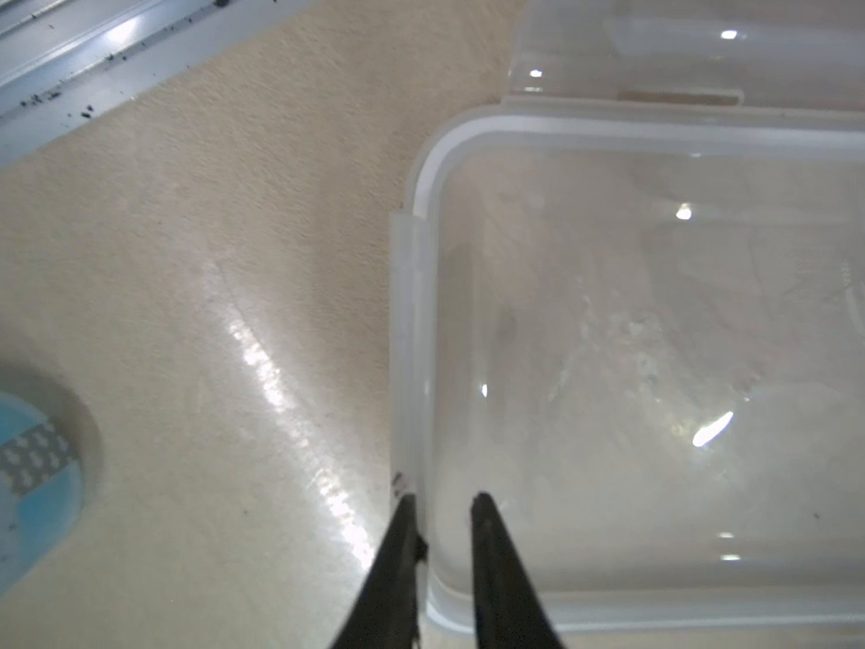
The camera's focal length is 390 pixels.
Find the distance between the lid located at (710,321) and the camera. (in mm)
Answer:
111
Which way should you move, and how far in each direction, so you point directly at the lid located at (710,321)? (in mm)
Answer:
74 to the right, 30 up
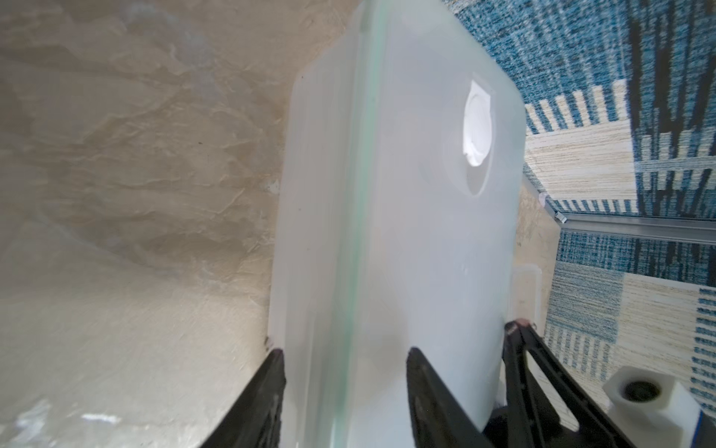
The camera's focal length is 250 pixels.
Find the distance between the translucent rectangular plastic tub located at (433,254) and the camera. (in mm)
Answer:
120
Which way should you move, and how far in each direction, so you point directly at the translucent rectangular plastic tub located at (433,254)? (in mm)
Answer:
42 to the right, 19 up
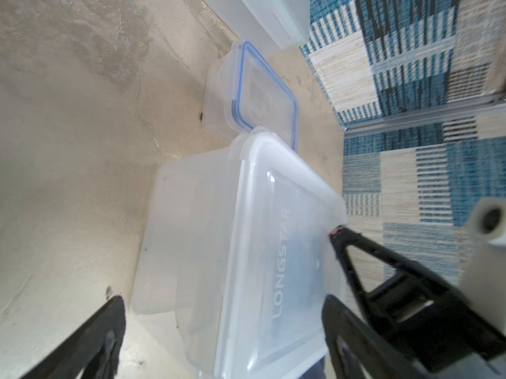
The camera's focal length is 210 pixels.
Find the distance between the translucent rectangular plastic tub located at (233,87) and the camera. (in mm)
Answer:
197
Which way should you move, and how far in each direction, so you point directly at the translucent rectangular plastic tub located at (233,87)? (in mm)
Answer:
8 to the right, 74 up
